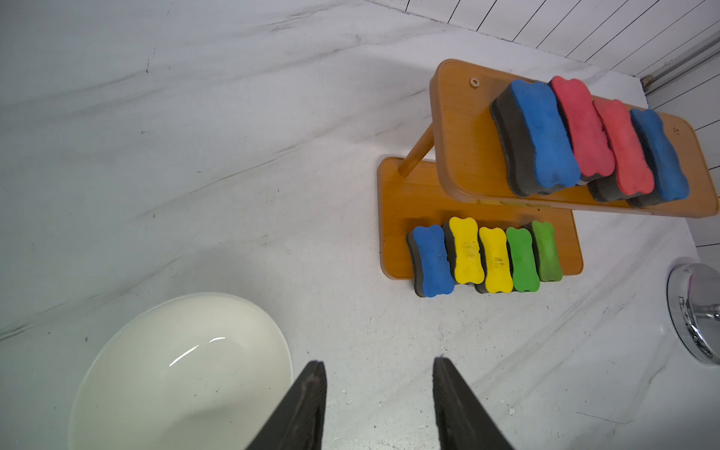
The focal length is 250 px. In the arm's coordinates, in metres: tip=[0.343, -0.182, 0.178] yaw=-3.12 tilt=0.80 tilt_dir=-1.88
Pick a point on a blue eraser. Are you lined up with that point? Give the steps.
Blue eraser: pixel (433, 280)
Spot straight below the gripper: (319, 328)
Offset right in the image ≈ 0.108 m
Offset up in the image ≈ 0.042 m
Image right, in the arm's axes = (cos(yaw), sin(yaw)) = (cos(-3.12), sin(-3.12)) = (-1.000, -0.022)
Image up, in the arm's axes = (-sin(yaw), cos(yaw)) = (0.022, -1.000)
Move = offset right × image right + offset up × image up = 0.108 × (-1.000, -0.022) + 0.042 × (0.022, -1.000) = (-0.107, -0.044) m
New position = tip + move = (0.343, -0.182) + (-0.107, -0.044) = (0.236, -0.226) m
Length of the move = √((-0.107)² + (-0.044)²) = 0.116 m
Lined up (within 0.02 m)? 0.116 ≥ 0.02, so no
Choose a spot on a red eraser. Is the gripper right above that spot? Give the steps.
Red eraser: pixel (593, 155)
Spot straight below the gripper: (319, 328)
Offset right in the image ≈ 0.153 m
Offset up in the image ≈ 0.110 m
Image right, in the arm's axes = (cos(yaw), sin(yaw)) = (cos(-3.12), sin(-3.12)) = (-1.000, -0.022)
Image up, in the arm's axes = (-sin(yaw), cos(yaw)) = (0.022, -1.000)
Move = offset right × image right + offset up × image up = 0.153 × (-1.000, -0.022) + 0.110 × (0.022, -1.000) = (-0.151, -0.113) m
New position = tip + move = (0.343, -0.182) + (-0.151, -0.113) = (0.192, -0.295) m
Length of the move = √((-0.151)² + (-0.113)²) = 0.189 m
Lined up (within 0.02 m)? 0.189 ≥ 0.02, so no
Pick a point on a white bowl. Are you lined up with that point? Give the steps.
White bowl: pixel (188, 380)
Spot straight below the gripper: (319, 328)
Offset right in the image ≈ -0.105 m
Offset up in the image ≈ -0.036 m
Image right, in the arm's axes = (cos(yaw), sin(yaw)) = (cos(-3.12), sin(-3.12)) = (-1.000, -0.022)
Image up, in the arm's axes = (-sin(yaw), cos(yaw)) = (0.022, -1.000)
Move = offset right × image right + offset up × image up = -0.105 × (-1.000, -0.022) + (-0.036) × (0.022, -1.000) = (0.104, 0.038) m
New position = tip + move = (0.343, -0.182) + (0.104, 0.038) = (0.447, -0.144) m
Length of the move = √(0.104² + 0.038²) = 0.111 m
Lined up (within 0.02 m)? 0.111 ≥ 0.02, so no
